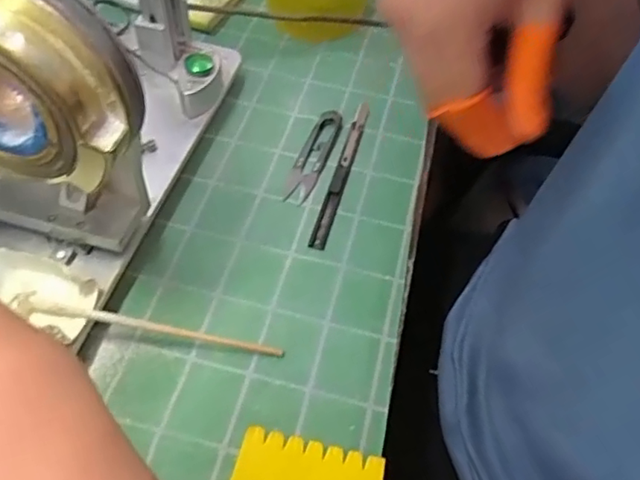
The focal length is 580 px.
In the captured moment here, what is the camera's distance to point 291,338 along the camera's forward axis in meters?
0.380

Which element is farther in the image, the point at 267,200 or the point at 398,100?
the point at 398,100

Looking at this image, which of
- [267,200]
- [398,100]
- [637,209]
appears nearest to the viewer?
[637,209]

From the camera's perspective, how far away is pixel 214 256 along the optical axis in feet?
1.362

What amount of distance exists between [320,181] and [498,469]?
0.243 m

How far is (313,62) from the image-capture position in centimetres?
53.9

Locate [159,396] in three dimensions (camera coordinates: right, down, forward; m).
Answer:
(-0.097, 0.094, 0.351)

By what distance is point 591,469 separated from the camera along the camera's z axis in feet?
0.992

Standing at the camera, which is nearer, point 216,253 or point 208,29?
point 216,253

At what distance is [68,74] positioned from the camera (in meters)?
0.265

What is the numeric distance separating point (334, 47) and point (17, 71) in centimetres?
35.4

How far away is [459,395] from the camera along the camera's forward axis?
42.8cm

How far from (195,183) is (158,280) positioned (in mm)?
90

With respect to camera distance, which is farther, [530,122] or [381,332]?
[381,332]

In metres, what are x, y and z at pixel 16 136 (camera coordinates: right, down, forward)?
(-0.157, -0.054, 0.301)

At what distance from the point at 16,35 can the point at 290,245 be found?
22.2cm

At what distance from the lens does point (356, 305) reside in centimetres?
39.8

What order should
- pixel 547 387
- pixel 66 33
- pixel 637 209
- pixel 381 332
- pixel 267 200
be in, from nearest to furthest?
pixel 66 33 < pixel 637 209 < pixel 547 387 < pixel 381 332 < pixel 267 200

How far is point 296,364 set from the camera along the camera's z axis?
370 millimetres

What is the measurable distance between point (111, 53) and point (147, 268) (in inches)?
6.63

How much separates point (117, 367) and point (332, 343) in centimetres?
13.6

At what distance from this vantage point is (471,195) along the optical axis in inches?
24.91

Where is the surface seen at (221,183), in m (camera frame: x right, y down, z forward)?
(-0.076, -0.044, 0.452)
